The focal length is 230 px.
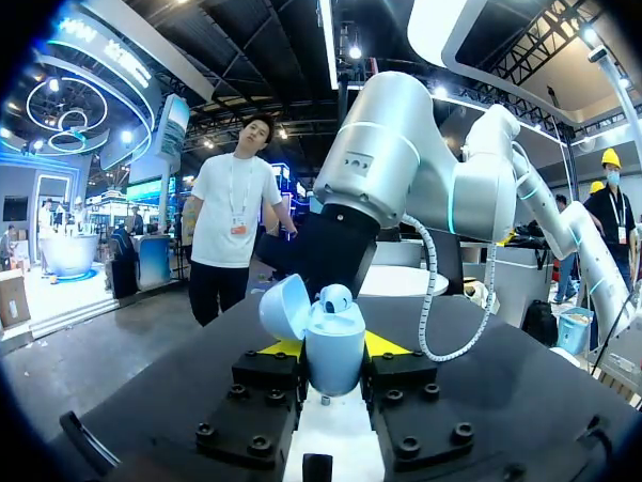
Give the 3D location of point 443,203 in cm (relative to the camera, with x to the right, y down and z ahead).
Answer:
(14.3, -4.5, 23.2)

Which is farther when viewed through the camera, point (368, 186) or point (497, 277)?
point (497, 277)

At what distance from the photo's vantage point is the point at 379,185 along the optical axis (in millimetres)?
187

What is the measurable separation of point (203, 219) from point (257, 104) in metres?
5.976

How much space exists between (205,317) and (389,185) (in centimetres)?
115.7

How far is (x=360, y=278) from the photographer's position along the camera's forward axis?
200 millimetres

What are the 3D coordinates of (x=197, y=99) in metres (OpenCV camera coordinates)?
(-2.222, -2.492, 2.953)

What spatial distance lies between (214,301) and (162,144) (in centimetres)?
269.2

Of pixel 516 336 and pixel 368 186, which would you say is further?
pixel 516 336

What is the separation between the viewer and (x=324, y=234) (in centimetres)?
19.9

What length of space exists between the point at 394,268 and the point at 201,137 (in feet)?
21.834

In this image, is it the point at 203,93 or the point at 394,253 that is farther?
the point at 203,93

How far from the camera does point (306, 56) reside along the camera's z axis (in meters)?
3.443

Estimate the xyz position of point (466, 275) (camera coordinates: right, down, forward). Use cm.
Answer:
(150.6, 34.9, 197.1)

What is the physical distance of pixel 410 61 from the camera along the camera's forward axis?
2.304 m

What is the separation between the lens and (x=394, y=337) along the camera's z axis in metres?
0.377

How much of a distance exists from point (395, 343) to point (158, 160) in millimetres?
4217

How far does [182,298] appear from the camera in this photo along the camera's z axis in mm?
2435

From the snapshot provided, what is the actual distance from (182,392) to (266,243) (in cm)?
21.6

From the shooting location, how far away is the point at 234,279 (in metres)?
1.062

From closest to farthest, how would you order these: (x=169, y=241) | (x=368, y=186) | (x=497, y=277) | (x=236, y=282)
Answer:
(x=368, y=186) → (x=236, y=282) → (x=497, y=277) → (x=169, y=241)

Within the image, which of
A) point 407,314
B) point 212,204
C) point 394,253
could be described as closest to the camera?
point 407,314

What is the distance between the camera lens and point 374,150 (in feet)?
0.627
